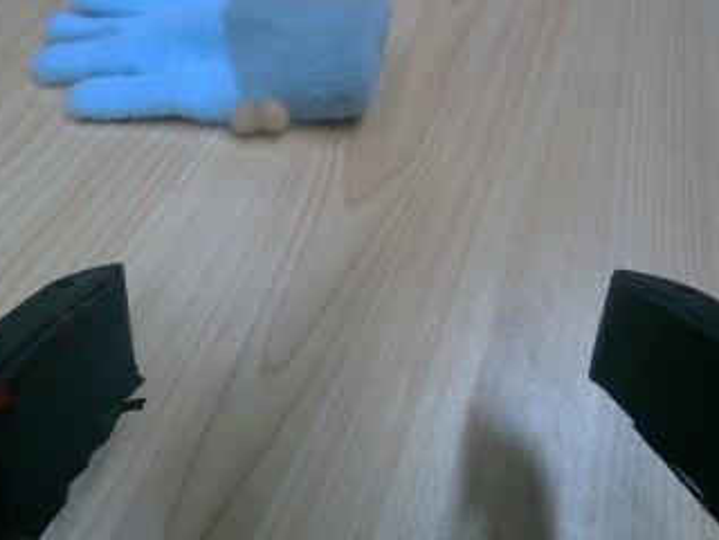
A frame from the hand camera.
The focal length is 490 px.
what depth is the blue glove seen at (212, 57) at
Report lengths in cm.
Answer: Estimated at 16.7 cm.
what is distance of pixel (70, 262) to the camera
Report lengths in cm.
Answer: 12.9 cm from the camera.
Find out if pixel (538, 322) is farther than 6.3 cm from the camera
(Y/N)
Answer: Y
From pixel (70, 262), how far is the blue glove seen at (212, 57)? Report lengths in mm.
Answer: The distance is about 87 mm.
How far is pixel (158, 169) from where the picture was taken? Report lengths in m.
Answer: Its depth is about 0.150 m.
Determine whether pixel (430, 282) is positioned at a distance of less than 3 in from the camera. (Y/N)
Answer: N
